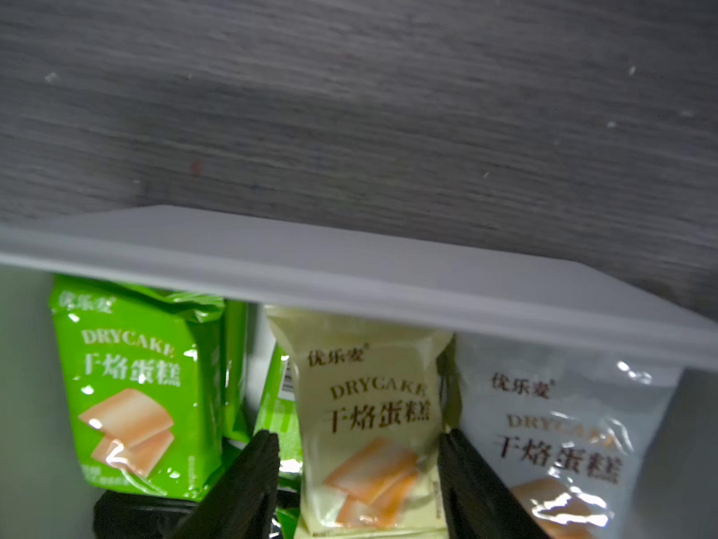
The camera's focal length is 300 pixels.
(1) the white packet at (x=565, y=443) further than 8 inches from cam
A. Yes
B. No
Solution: B
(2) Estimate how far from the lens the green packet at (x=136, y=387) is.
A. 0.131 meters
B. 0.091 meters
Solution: B
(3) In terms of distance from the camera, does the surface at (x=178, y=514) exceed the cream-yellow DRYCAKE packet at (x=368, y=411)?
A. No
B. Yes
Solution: B
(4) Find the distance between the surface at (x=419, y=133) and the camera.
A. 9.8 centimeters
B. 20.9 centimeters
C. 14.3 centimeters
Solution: A
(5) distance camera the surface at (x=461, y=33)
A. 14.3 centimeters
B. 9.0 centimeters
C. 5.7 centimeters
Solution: B
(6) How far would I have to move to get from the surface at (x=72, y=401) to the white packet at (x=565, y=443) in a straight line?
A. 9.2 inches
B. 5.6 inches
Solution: B
